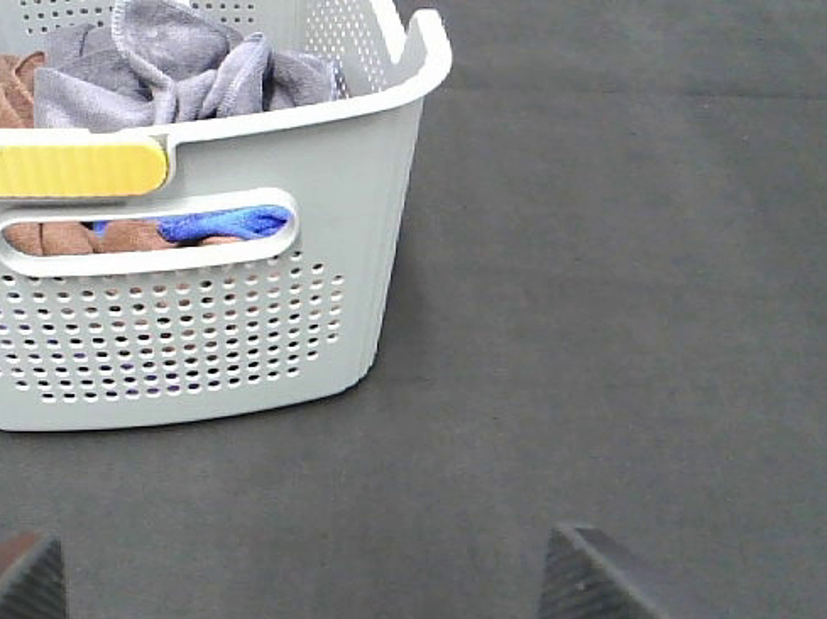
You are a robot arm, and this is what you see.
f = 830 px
After going 10 centimeters forward, am I still short of the perforated grey basket at column 171, row 340? (Y/N)

Y

In this wrist-cam shot, is the perforated grey basket at column 171, row 340 right of the fingers? (Y/N)

N

